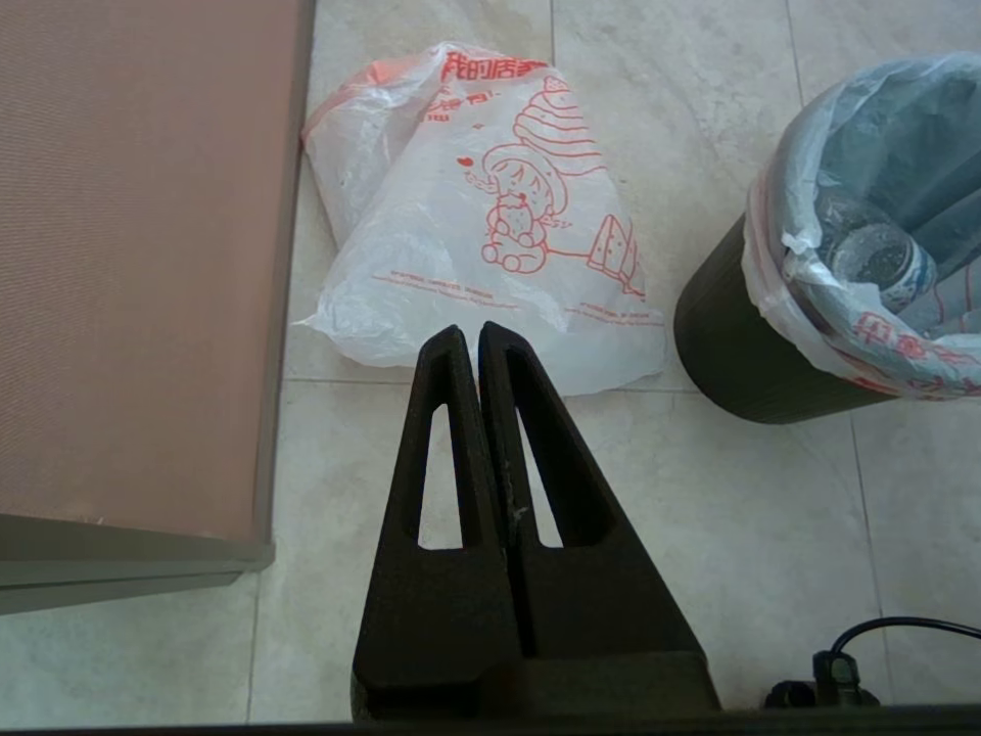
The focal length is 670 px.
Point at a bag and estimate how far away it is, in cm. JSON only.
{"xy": [479, 221], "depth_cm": 62.0}
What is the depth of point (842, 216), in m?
0.570
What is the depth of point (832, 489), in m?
0.688
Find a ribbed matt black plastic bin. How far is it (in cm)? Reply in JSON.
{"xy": [747, 366], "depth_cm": 60.5}
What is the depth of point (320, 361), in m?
0.710
